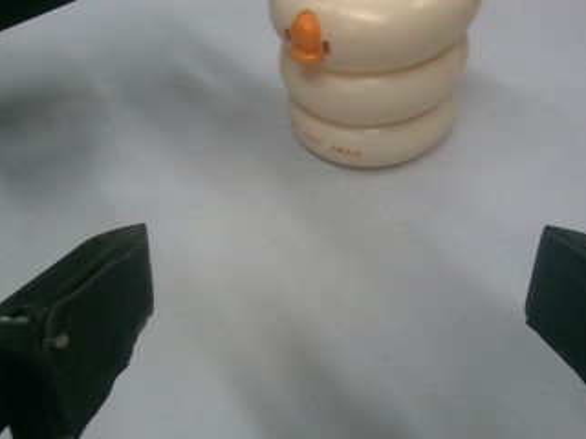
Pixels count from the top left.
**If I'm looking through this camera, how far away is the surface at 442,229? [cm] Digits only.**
20.6

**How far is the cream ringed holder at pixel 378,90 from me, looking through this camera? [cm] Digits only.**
18.8

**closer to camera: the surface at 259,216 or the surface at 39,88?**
surface at 259,216

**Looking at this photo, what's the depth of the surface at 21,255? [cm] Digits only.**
23.6

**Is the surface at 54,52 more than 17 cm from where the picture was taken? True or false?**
True.

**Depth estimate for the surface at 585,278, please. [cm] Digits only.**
7.1

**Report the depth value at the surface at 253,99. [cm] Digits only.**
29.2

